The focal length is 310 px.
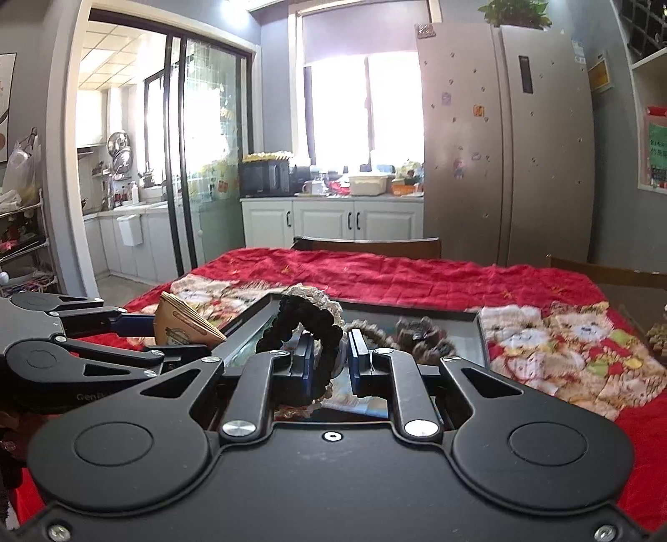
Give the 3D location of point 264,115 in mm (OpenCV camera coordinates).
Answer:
(-580, -1266, 2435)

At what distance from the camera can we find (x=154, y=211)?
244.5cm

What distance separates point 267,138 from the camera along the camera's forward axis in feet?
8.153

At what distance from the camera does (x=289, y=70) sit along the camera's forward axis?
2.235 m

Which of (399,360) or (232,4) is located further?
(232,4)

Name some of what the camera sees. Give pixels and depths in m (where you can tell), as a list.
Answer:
- tray (479,333)
- red cloth (417,275): 0.637 m

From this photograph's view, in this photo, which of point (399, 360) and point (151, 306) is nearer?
point (399, 360)

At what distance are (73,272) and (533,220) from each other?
2.259 metres

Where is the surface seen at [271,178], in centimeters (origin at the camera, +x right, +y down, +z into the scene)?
(-43.5, -60.6, 217.3)

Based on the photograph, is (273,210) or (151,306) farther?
(273,210)

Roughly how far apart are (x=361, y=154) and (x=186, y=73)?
146.8cm

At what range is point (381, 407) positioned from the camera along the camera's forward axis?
0.930ft

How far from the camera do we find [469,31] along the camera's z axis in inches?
43.55

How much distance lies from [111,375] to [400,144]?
2350mm

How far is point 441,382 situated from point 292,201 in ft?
6.957

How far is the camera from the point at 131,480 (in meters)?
0.034

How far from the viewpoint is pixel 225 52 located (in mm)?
2041

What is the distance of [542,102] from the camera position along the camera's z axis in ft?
3.561
